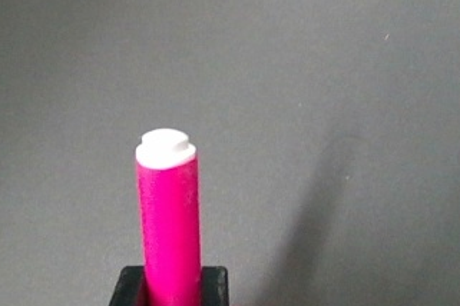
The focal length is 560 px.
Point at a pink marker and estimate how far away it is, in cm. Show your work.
Pixel: (166, 155)
Edges: (150, 291), (200, 289)
Apparent span = √((200 − 150)² + (291 − 289)²) = 50 px
True span ≈ 1.3 cm
Depth = focal length × true span / apparent span = 560 × 1.3 / 50 = 14.6 cm
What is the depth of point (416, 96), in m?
0.278
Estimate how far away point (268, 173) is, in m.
0.278
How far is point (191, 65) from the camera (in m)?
0.306
